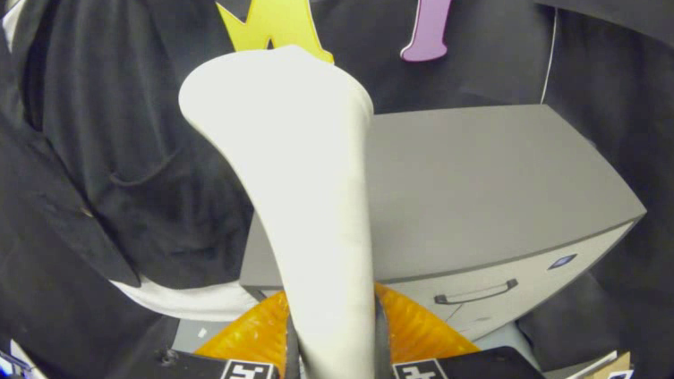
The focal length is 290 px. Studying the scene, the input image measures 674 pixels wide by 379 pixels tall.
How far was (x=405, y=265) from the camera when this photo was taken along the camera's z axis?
27.5 cm

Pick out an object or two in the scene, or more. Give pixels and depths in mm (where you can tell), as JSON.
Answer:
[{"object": "black garment", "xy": [118, 115], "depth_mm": 224}, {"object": "white garment steamer", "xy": [306, 223]}, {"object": "curved handle", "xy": [479, 298], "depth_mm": 325}, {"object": "grey cabinet", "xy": [476, 196], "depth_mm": 330}]

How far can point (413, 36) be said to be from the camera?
63.0 cm

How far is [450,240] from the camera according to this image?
288 mm

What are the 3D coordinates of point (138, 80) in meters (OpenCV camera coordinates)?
(-0.185, -0.114, 0.208)

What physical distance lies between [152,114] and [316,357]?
10.34 inches

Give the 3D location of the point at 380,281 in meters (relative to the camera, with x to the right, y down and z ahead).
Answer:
(0.041, 0.101, 0.266)

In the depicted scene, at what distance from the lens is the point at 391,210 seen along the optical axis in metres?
0.336

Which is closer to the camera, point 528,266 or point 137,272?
point 528,266

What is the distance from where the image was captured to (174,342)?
112.5 cm

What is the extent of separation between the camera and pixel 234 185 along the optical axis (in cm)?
34.3

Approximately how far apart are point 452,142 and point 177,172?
38.2cm

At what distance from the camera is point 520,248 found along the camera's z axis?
0.854 ft

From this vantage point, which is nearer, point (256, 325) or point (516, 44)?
point (256, 325)

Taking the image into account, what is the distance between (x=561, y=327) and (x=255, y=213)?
3.464ft

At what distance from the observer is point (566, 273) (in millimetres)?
323

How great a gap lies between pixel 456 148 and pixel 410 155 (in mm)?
73

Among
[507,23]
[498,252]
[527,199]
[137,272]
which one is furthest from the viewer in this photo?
[507,23]
